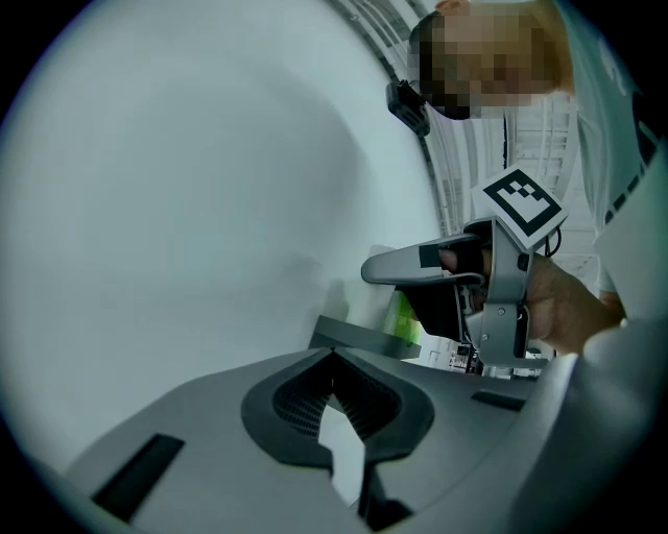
Which sits closer to the camera, pixel (x=334, y=161) or pixel (x=326, y=354), in this frame?

Pixel (x=326, y=354)

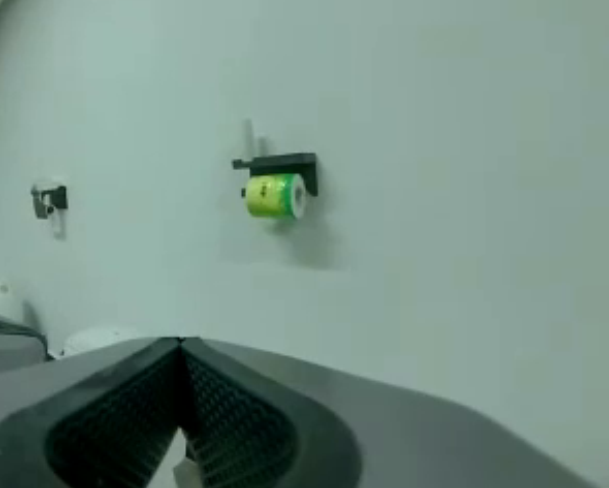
Which sits closer to the camera, pixel (x=327, y=180) or pixel (x=1, y=85), in this frame?

Pixel (x=327, y=180)

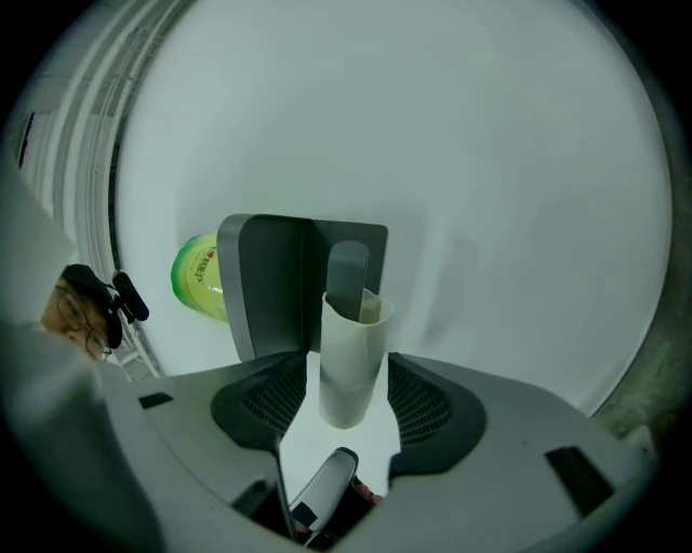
Which sits closer to the camera, pixel (x=451, y=326) or pixel (x=409, y=157), in this frame?

Pixel (x=409, y=157)

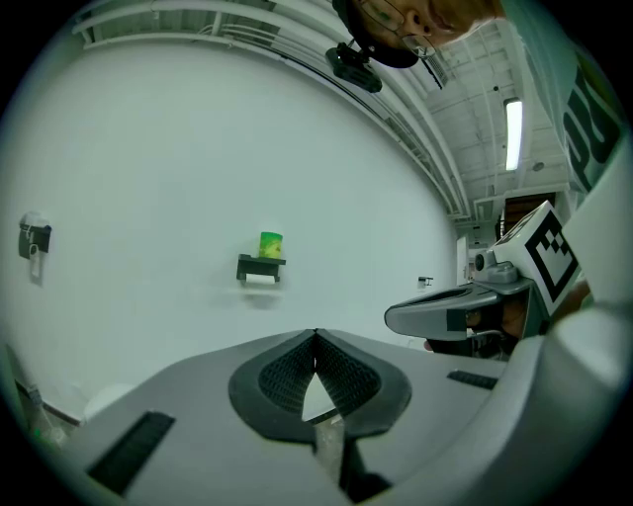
Which sits closer to the camera, pixel (x=450, y=230) or pixel (x=364, y=293), in this frame?

Pixel (x=364, y=293)

